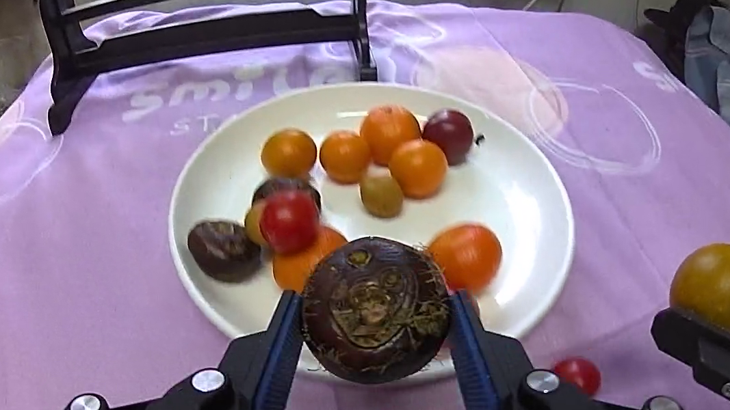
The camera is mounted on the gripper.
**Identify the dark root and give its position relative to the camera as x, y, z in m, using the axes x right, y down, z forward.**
(0.000, 0.030, 0.104)

